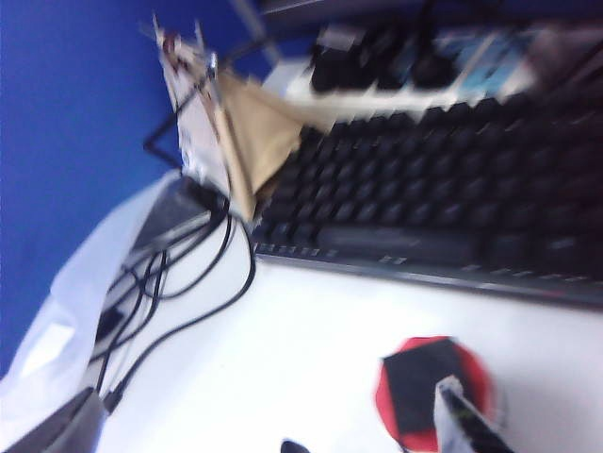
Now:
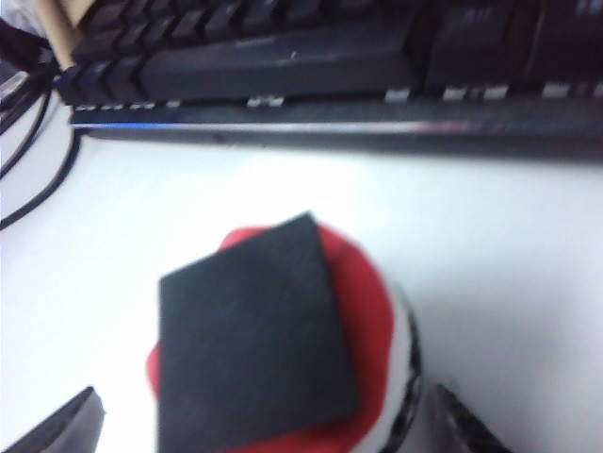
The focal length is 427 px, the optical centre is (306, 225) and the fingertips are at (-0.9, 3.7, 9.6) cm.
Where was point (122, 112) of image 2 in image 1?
[296, 252]
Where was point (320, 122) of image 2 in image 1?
[428, 275]
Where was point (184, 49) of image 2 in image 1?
[345, 227]
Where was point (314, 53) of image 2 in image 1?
[426, 243]
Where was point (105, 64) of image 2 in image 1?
[288, 225]
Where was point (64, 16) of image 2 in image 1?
[249, 187]
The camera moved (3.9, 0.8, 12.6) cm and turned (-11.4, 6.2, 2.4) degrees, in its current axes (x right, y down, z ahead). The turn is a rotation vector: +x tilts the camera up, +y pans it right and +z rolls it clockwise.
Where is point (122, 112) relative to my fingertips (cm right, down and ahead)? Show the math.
Match in image 1: (296, 252)
Lens distortion: small
Without the rotation = (296, 252) rotated by (11.4, -6.2, -2.4) degrees = (248, 168)
Disparity in x = 248 - 122 = 126 px
Pixels from centre = 248 - 306 = -58 px
Depth = (focal length · move right - pixels from centre · move ahead) / disparity = (427 · 3.9 - (-58) · 12.6) / 126 = (1665.3 - (-730.8)) / 126 = 2396.1 / 126 = 19.0 cm
Right of the camera = (x - centre x) · depth / focal length = (122 - 306) · 19.0 / 427 = -8.2 cm
Down from the camera = (y - centre y) · depth / focal length = (112 - 225) · 19.0 / 427 = -5.0 cm
From the fingertips = (right, down, depth) - fingertips = (-8.2, -5.0, 19.0) - (-0.9, 3.7, 9.6) = (-7.3, -8.7, 9.4) cm
Would the fingertips close on that exact spot? no
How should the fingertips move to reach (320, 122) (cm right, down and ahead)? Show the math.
Match in image 1: (428, 275)
Lens distortion: small
Without the rotation = (428, 275) rotated by (11.4, -6.2, -2.4) degrees = (379, 185)
Disparity in y = 185 - 122 = 63 px
Pixels from centre = 185 - 225 = -40 px
Depth = (focal length · move down - pixels from centre · move ahead) / disparity = (427 · 0.8 - (-40) · 12.6) / 63 = (341.6 - (-504)) / 63 = 845.6 / 63 = 13.4 cm
Right of the camera = (x - centre x) · depth / focal length = (320 - 306) · 13.4 / 427 = 0.4 cm
Down from the camera = (y - centre y) · depth / focal length = (122 - 225) · 13.4 / 427 = -3.2 cm
From the fingertips = (right, down, depth) - fingertips = (0.4, -3.2, 13.4) - (-0.9, 3.7, 9.6) = (1.3, -6.9, 3.8) cm
Would the fingertips close on that exact spot? no
